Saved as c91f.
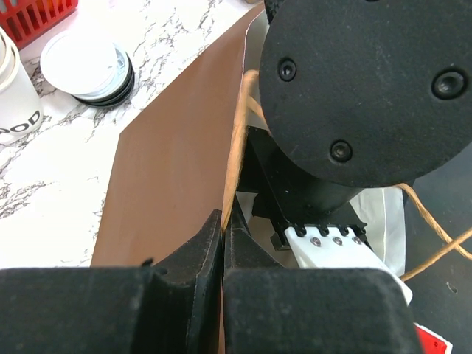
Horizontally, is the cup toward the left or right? left
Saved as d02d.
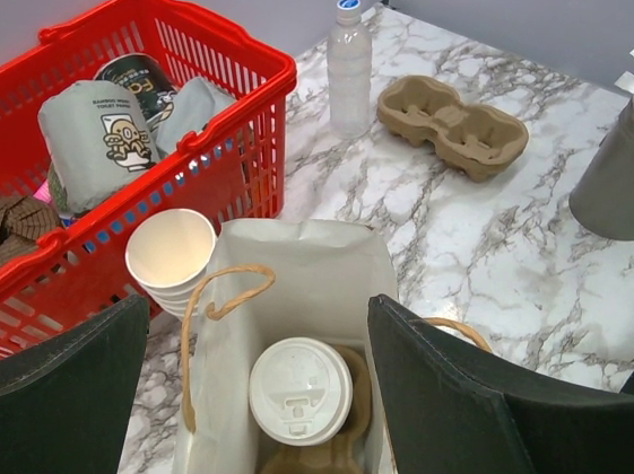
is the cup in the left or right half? left
